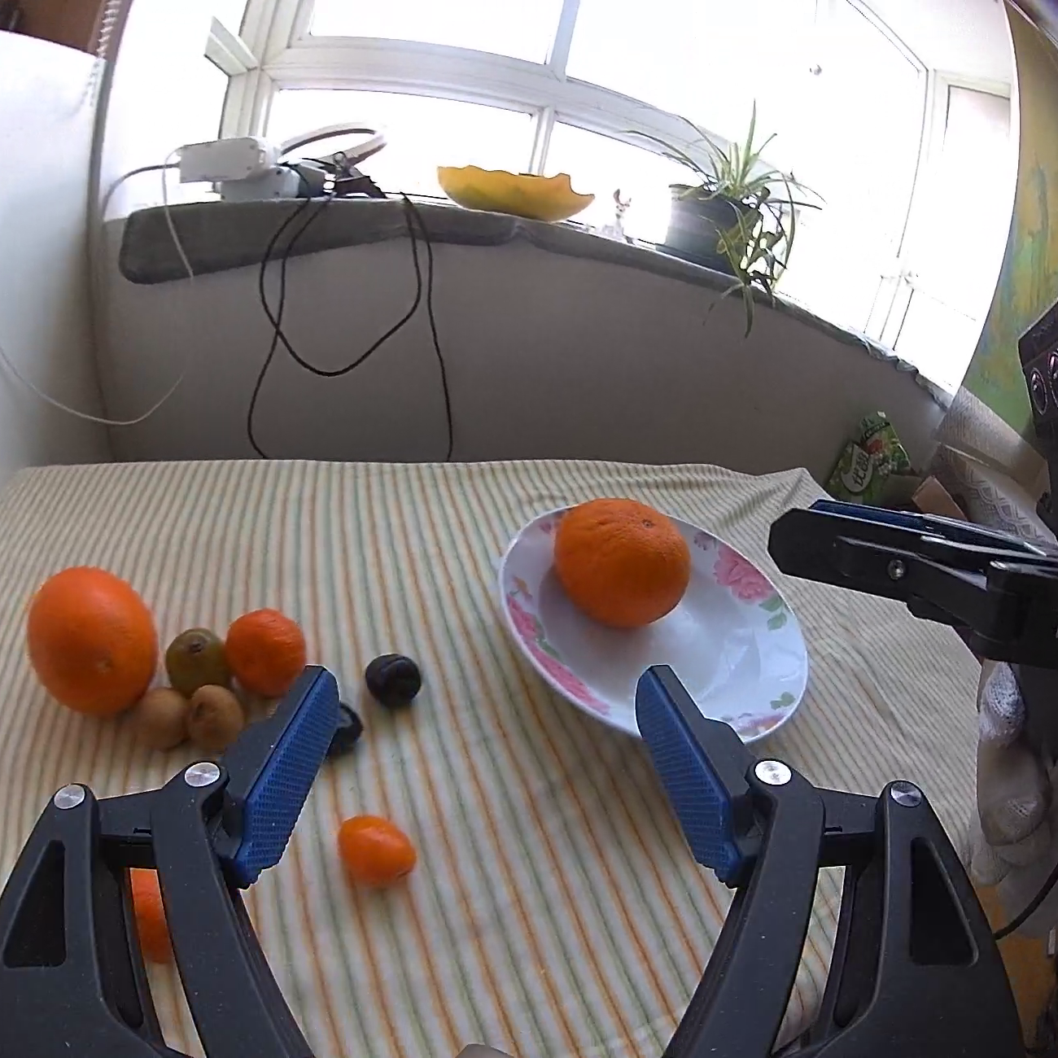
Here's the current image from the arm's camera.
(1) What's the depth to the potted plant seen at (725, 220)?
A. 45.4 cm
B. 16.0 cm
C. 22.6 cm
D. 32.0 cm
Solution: A
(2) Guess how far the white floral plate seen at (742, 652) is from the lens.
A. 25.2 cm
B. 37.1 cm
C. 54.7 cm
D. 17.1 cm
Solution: A
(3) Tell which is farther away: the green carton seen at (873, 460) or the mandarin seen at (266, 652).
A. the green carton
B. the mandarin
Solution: A
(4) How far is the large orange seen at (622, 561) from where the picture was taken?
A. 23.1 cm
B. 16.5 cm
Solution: A
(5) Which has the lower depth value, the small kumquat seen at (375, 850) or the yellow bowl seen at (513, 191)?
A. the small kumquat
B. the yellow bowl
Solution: A
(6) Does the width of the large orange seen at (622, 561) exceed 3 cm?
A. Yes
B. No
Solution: A
